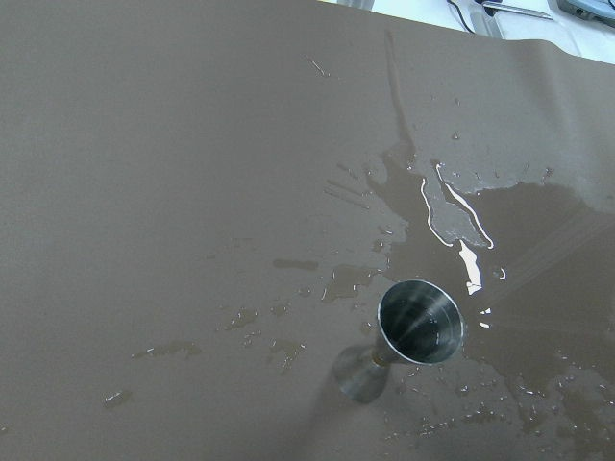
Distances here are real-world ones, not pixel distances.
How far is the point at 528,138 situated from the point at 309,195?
0.894ft

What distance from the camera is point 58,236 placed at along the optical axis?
0.339 meters

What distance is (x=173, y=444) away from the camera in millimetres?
286

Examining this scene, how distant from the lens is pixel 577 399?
1.167 feet

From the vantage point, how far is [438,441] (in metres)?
0.318

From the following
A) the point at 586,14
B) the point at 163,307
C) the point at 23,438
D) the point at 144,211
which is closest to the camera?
the point at 23,438

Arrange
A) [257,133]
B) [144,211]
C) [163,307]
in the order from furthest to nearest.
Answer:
1. [257,133]
2. [144,211]
3. [163,307]

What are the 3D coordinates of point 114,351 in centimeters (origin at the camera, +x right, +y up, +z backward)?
(-13.3, -8.2, -30.7)

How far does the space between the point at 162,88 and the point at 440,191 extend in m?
0.288

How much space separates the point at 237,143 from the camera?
1.370 ft

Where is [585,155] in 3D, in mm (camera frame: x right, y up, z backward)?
(316, 89, -506)

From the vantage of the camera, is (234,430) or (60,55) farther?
(60,55)

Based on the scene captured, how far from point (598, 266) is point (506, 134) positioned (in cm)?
16.8

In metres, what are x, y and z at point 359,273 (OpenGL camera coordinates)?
(0.043, -0.034, -0.374)

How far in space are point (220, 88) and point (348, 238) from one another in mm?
202

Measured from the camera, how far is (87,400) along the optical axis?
11.38 inches

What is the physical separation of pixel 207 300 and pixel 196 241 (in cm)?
5.1

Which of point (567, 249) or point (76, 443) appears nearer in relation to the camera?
point (76, 443)

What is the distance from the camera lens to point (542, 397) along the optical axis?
0.351m

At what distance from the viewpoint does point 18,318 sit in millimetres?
305

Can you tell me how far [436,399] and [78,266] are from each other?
0.284 metres

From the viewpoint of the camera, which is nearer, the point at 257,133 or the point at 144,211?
the point at 144,211

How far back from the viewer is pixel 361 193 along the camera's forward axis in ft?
1.368
